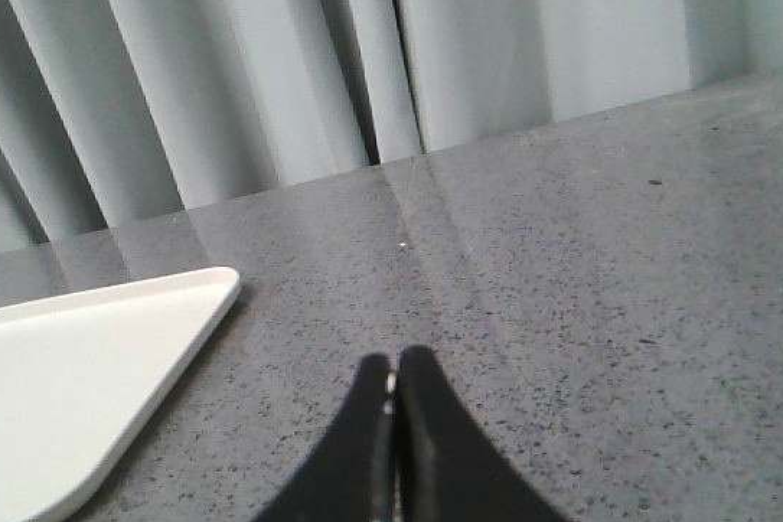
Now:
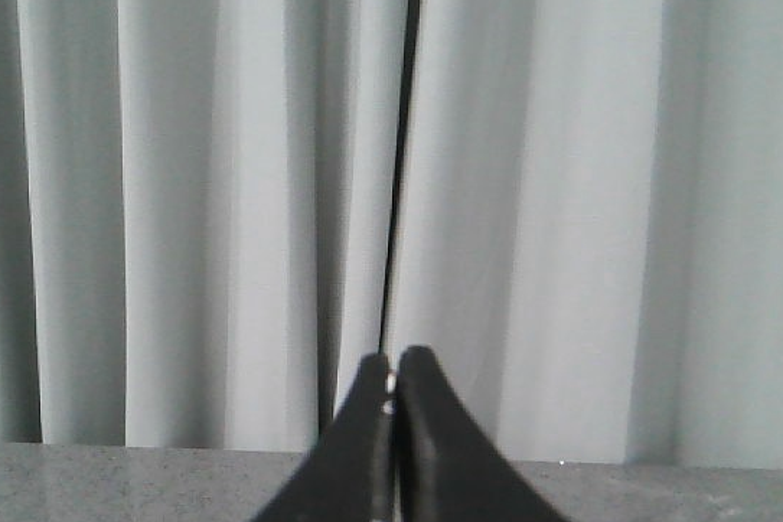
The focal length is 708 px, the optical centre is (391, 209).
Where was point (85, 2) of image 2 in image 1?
out of view
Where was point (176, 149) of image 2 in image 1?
out of view
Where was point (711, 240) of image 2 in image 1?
out of view
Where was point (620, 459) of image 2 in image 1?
[686, 84]
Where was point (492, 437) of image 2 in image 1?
[545, 111]
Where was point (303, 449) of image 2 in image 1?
[353, 167]
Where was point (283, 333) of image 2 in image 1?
[296, 50]
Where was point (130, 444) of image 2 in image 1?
[188, 207]
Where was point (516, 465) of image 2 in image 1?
[573, 121]
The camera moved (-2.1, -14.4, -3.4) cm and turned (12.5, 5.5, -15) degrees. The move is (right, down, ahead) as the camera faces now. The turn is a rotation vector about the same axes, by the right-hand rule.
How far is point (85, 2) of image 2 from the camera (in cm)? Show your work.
Same point in image 1: out of view, so can't triangulate
Estimated depth: about 65.1 cm
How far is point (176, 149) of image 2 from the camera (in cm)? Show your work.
Same point in image 1: out of view, so can't triangulate
Estimated depth: about 66.2 cm
